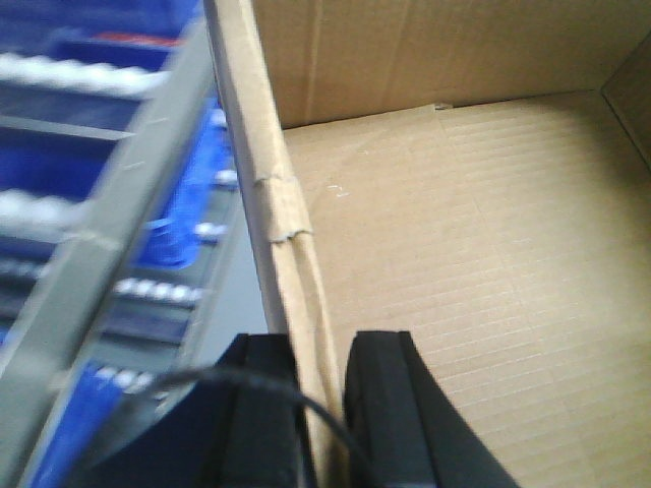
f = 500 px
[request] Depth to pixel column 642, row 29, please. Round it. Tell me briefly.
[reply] The depth is 0.35 m.
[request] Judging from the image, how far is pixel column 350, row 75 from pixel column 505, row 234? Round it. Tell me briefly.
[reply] I get 0.14 m.
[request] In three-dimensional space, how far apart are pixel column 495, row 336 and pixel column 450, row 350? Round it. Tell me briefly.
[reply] About 0.03 m.
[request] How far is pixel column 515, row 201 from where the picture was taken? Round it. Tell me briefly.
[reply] It's 0.33 m away.
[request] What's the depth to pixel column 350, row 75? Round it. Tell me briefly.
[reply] It's roughly 0.32 m from the lens.
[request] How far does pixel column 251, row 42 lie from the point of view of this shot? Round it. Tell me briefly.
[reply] The camera is 0.12 m from pixel column 251, row 42.
